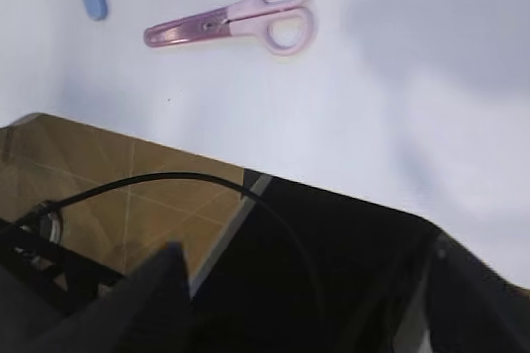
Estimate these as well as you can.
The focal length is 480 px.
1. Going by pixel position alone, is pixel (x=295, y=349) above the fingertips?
No.
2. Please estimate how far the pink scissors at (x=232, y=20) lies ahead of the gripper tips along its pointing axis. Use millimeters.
Roughly 220 millimeters ahead of the tips.
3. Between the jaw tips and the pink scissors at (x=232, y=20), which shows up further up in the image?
In the image, the pink scissors at (x=232, y=20) appears further up.
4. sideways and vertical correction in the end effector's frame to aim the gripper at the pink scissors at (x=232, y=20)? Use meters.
Move the gripper 0.042 meters to the left and 0.021 meters up.
